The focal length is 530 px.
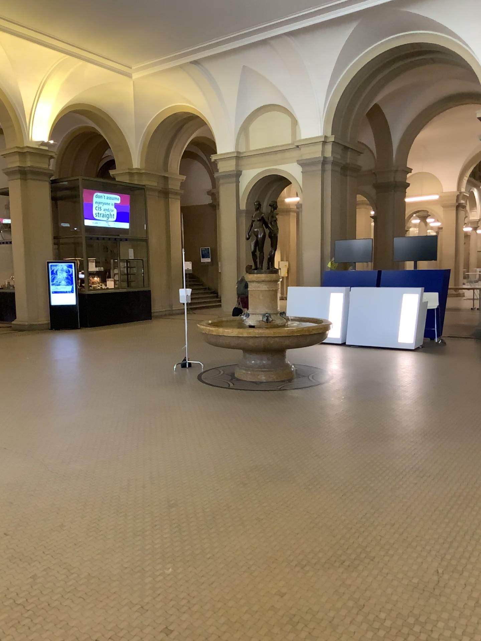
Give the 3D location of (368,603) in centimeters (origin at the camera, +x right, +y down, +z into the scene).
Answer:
(61, 137, 251)

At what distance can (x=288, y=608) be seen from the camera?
2.48 metres

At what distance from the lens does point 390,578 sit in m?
2.69

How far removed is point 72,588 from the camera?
105 inches

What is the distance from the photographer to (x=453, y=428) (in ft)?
16.3

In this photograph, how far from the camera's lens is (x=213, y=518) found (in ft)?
11.0

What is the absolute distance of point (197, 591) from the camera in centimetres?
262

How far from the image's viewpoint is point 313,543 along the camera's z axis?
3043 mm

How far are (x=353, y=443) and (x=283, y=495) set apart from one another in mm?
1224

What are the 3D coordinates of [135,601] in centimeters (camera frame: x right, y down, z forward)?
(-50, 138, 255)

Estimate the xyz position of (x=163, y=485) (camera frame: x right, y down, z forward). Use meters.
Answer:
(-0.56, 1.25, 3.88)

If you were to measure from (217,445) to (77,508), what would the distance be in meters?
1.47

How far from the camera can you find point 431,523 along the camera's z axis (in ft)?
10.6

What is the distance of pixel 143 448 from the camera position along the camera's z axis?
15.2 ft
